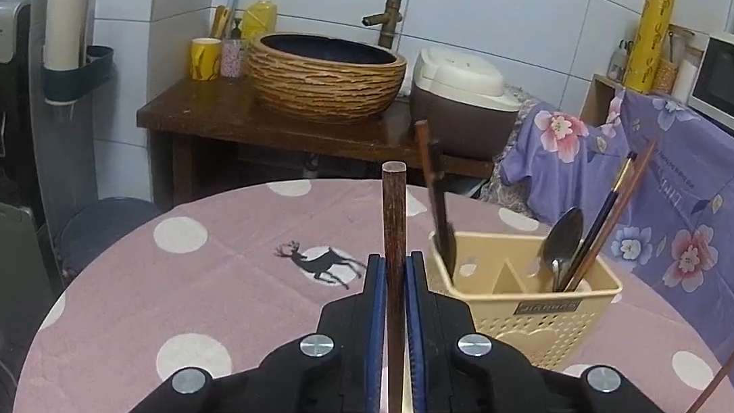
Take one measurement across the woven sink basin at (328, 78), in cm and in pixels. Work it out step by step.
Real size ≈ 34.8 cm
Opposite edges: (245, 65), (397, 93)
Size in pixels = √((397 − 245)² + (93 − 65)²) = 155 px
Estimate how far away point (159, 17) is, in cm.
78.6
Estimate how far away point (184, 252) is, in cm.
42.2
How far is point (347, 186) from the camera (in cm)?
65.4
